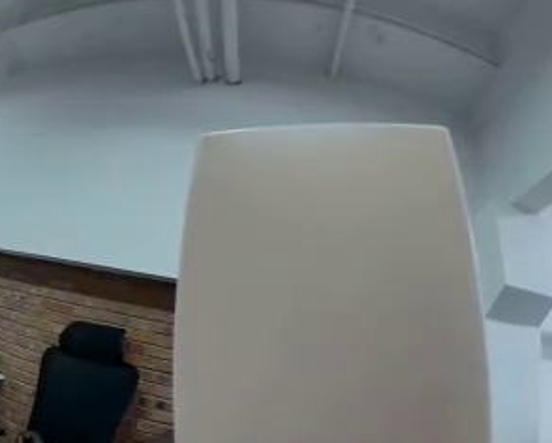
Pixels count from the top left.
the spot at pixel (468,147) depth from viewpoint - 73 in
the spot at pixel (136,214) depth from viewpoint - 59 in
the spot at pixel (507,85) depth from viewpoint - 63 in
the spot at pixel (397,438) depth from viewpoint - 2 in
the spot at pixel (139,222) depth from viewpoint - 58 in
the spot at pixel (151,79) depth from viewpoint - 81 in
